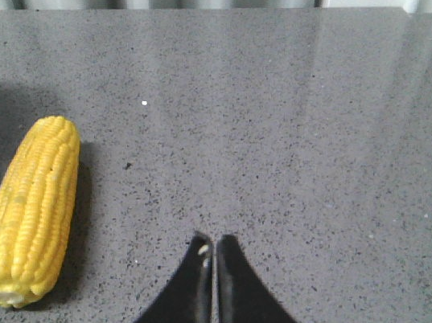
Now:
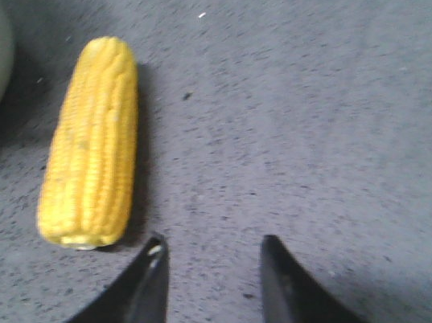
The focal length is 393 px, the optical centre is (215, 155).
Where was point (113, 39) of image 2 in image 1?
[60, 118]
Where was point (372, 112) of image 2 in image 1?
[294, 168]
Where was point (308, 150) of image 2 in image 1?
[239, 203]
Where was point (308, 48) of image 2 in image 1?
[236, 123]
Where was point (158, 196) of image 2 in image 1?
[94, 253]
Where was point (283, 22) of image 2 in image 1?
[215, 105]
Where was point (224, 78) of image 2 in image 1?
[162, 149]
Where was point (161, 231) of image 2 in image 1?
[96, 284]
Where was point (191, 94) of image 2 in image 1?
[131, 164]
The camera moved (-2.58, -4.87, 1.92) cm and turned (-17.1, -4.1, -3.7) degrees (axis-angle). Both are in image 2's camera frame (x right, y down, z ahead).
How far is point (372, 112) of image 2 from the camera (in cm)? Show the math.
Same point in image 1: (294, 168)
Lens distortion: small
Without the rotation = (294, 168) rotated by (17.1, 4.1, 3.7) degrees = (330, 54)
Disparity in y = 54 − 112 = -58 px
Pixels from centre = 54 − 155 = -101 px
Depth = (focal length × move down − pixels from centre × move ahead) / disparity = (393 × (-4.87) − (-101) × 1.92) / (-58) = (-1913.91 − (-193.92)) / (-58) = -1719.99 / (-58) = 29.7 cm
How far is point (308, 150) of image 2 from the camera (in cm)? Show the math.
Same point in image 1: (239, 203)
Lens distortion: small
Without the rotation = (239, 203) rotated by (17.1, 4.1, 3.7) degrees = (269, 87)
Disparity in y = 87 − 150 = -63 px
Pixels from centre = 87 − 155 = -68 px
Depth = (focal length × move down − pixels from centre × move ahead) / disparity = (393 × (-4.87) − (-68) × 1.92) / (-63) = (-1913.91 − (-130.56)) / (-63) = -1783.35 / (-63) = 28.3 cm
